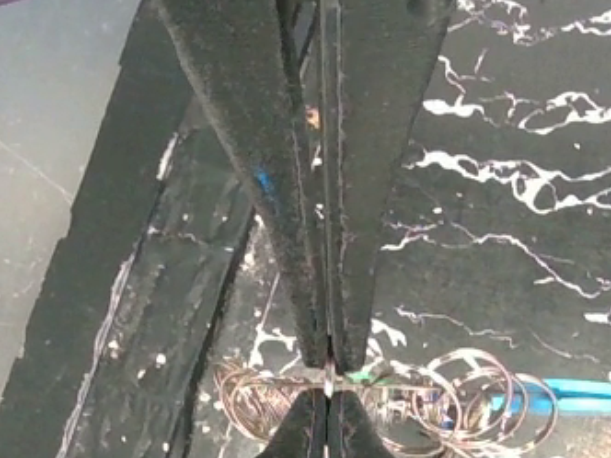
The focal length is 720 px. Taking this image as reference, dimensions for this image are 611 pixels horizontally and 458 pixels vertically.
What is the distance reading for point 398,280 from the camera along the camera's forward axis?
412 millimetres

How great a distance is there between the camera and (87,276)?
0.46 meters

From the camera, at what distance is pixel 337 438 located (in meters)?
0.11

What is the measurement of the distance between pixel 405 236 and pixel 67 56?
0.28m

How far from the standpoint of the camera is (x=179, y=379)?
431 millimetres

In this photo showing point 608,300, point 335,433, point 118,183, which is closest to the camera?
point 335,433

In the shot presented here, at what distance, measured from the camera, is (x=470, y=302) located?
15.65 inches

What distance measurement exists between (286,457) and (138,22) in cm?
46.1

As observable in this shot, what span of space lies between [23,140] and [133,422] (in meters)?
0.21

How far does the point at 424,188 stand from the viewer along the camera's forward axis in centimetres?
42.5

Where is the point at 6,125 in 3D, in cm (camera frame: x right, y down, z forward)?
(-20.7, -7.0, 51.8)

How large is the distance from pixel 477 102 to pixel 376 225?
331 millimetres

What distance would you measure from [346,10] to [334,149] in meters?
0.02

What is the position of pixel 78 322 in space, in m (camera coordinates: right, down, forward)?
(-0.143, 0.059, 0.456)

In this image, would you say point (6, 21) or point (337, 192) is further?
point (6, 21)

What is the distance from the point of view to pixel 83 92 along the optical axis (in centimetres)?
50.9

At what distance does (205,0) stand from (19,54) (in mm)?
483

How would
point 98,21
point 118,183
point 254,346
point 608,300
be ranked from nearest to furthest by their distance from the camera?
1. point 608,300
2. point 254,346
3. point 118,183
4. point 98,21

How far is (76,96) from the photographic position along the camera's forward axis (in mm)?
510

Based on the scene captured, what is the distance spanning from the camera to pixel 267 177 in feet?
0.39

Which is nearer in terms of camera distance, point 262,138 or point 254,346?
point 262,138

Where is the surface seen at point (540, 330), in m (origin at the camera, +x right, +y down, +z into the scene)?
(0.127, 0.055, 0.383)

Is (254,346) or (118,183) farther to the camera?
(118,183)
